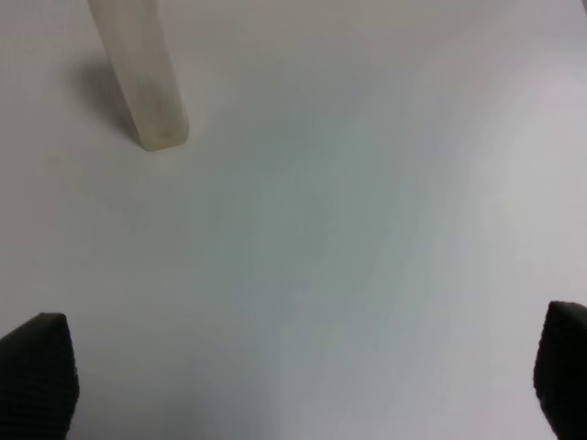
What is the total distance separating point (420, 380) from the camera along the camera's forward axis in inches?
13.79

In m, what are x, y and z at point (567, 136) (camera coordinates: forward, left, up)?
(0.489, -0.236, 0.073)

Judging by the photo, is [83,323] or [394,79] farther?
[394,79]

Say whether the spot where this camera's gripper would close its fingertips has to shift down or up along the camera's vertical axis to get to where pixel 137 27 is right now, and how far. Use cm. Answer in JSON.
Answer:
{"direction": "up", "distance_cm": 16.2}

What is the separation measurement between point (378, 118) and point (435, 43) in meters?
0.13

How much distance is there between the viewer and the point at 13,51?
21.06 inches

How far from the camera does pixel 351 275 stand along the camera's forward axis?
1.298 ft

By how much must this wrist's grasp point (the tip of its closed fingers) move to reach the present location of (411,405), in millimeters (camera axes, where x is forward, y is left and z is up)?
(220, -68, -82)

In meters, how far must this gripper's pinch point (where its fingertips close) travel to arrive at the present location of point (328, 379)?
0.24

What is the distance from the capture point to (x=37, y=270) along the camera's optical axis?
1.279ft

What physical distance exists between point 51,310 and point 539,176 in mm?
382

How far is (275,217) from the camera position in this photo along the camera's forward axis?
425mm

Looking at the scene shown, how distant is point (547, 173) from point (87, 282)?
0.36 metres

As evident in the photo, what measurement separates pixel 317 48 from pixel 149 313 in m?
0.32

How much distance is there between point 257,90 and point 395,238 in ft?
0.65

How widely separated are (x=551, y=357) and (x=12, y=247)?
1.252ft

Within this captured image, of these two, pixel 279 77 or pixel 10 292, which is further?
pixel 279 77

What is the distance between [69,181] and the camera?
1.445ft

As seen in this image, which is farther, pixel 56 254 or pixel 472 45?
pixel 472 45

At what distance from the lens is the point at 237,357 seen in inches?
13.99

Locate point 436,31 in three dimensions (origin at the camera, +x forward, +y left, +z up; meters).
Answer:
(0.577, -0.144, 0.194)

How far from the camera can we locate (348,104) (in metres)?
0.51

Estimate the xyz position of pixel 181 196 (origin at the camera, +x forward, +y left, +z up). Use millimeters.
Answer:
(435, 89, 19)

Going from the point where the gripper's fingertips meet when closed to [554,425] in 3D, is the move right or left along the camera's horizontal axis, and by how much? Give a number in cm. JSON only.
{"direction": "right", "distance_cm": 5.0}

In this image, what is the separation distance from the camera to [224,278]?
0.39m
